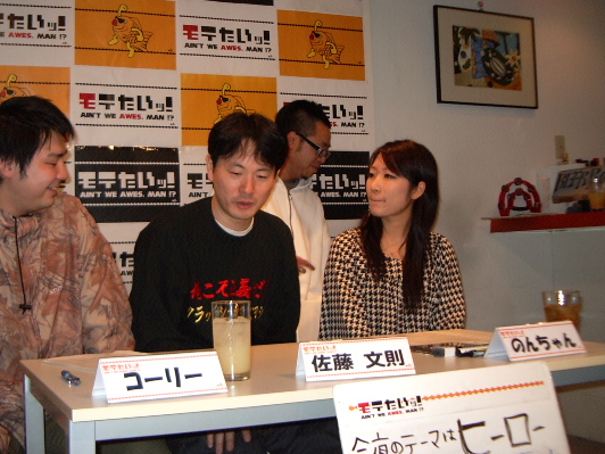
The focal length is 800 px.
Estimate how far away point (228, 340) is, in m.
1.454
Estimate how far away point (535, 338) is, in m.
1.633
